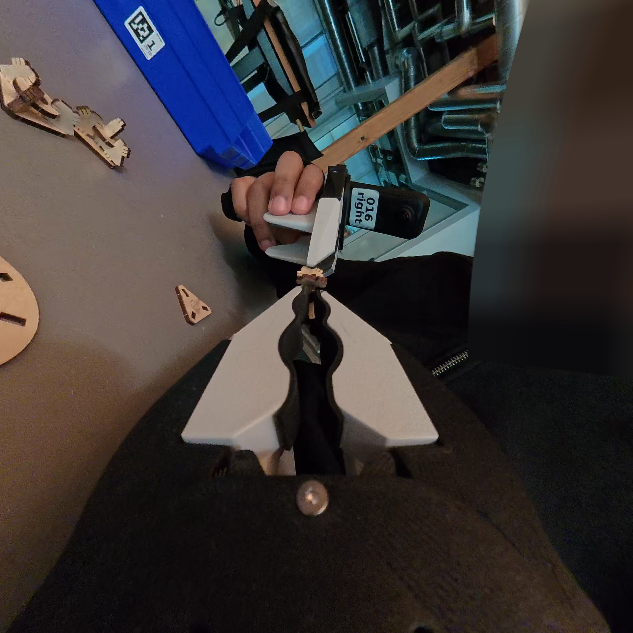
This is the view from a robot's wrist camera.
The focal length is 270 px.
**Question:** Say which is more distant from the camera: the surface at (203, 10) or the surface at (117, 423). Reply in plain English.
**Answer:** The farther one is the surface at (203, 10).

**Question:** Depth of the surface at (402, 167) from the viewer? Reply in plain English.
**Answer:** Close to 4.948 m.

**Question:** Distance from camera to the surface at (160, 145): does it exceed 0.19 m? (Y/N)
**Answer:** Y

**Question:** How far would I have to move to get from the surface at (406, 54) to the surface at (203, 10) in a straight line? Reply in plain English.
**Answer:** approx 4.216 m

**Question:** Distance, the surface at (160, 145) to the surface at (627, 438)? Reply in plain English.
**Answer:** I'd say 0.474 m.

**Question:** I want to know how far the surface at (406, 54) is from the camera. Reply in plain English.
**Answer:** I'd say 3.087 m.

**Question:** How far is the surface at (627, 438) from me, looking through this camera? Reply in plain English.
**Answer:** The surface at (627, 438) sits about 0.189 m away.

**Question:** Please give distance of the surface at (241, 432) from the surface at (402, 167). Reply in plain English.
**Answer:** Just about 5.857 m.

